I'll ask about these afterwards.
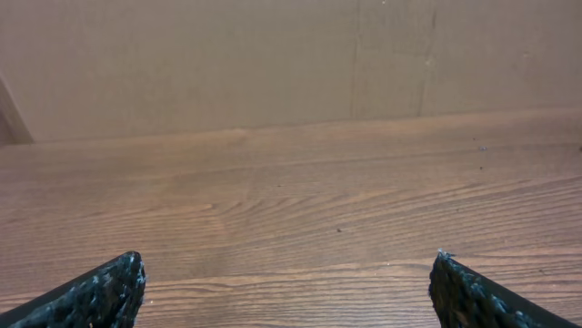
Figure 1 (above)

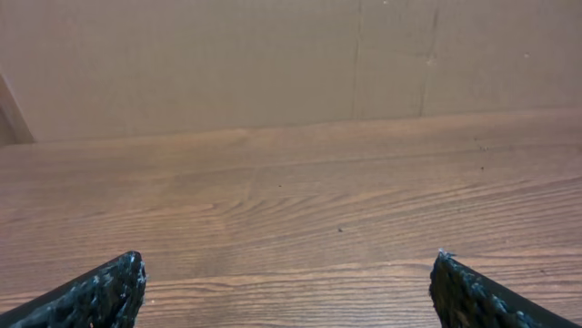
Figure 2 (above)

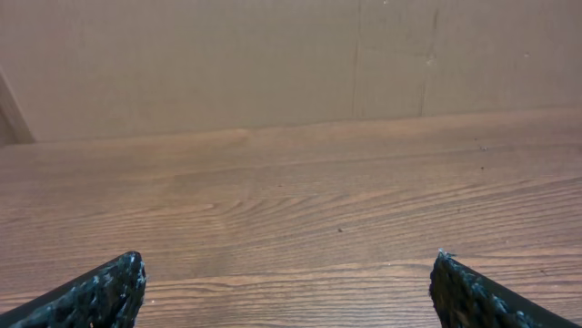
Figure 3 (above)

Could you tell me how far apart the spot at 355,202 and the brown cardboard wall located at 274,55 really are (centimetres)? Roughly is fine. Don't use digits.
thirty-three centimetres
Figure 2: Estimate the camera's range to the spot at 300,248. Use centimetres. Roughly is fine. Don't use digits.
thirty-three centimetres
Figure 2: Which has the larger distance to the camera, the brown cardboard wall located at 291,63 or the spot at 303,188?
the brown cardboard wall located at 291,63
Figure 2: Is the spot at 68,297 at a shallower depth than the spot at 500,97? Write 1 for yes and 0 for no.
1
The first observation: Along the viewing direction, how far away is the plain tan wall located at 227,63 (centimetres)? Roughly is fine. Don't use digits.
fifty-six centimetres
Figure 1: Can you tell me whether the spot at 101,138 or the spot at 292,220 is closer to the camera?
the spot at 292,220
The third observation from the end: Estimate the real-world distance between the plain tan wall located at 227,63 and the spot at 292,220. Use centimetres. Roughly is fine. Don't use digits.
thirty-five centimetres
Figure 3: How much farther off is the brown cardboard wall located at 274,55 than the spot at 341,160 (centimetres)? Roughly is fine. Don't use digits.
eight centimetres
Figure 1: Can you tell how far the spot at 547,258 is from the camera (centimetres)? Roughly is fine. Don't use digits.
thirty centimetres
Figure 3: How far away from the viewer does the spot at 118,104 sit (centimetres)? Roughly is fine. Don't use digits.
fifty-nine centimetres
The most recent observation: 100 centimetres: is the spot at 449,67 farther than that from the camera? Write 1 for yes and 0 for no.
0
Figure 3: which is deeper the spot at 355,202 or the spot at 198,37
the spot at 198,37
